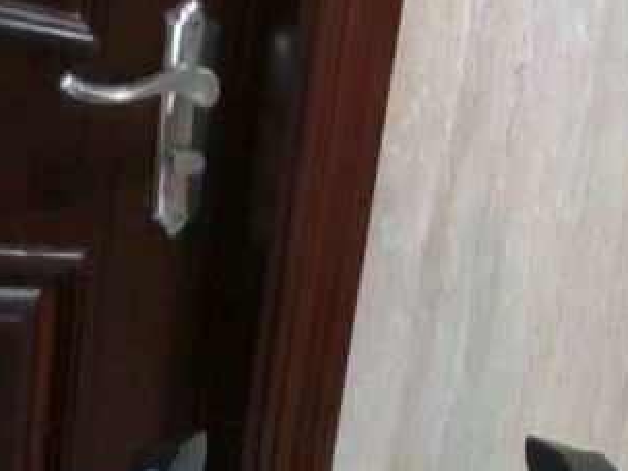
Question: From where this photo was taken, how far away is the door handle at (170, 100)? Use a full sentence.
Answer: Relative to the camera, the door handle at (170, 100) sits at a depth of 0.556m.

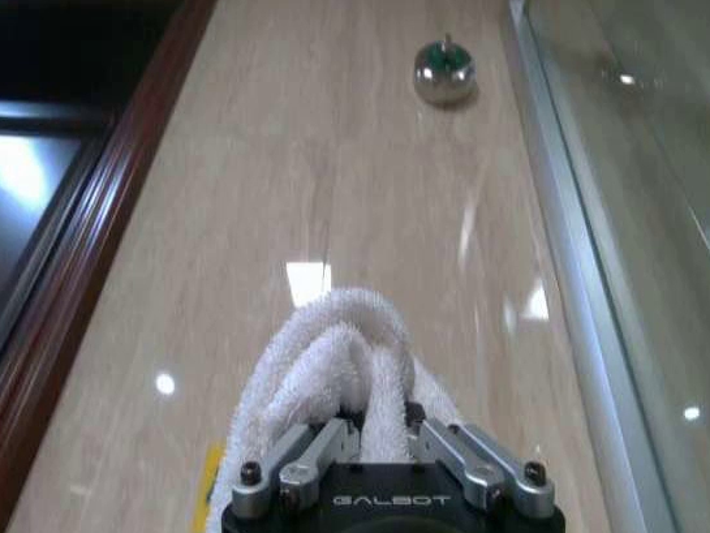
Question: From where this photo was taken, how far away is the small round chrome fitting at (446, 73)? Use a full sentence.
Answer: Relative to the camera, the small round chrome fitting at (446, 73) sits at a depth of 0.639m.

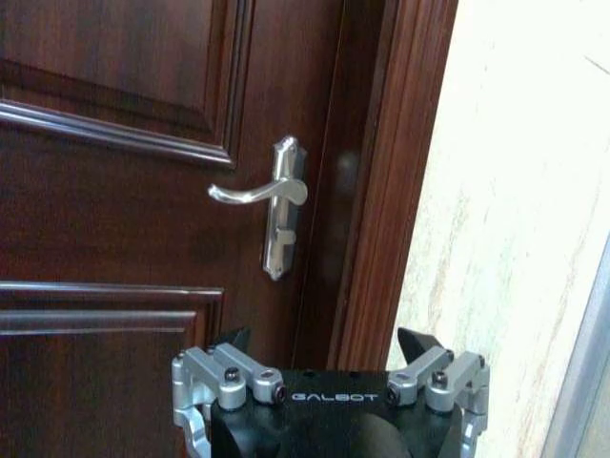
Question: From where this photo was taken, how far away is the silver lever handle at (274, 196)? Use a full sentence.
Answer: Relative to the camera, the silver lever handle at (274, 196) sits at a depth of 0.371m.

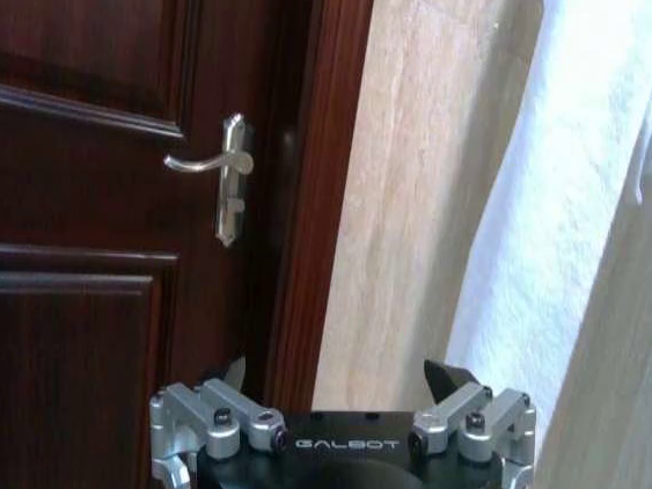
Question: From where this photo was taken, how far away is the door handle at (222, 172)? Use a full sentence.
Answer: Relative to the camera, the door handle at (222, 172) sits at a depth of 0.549m.

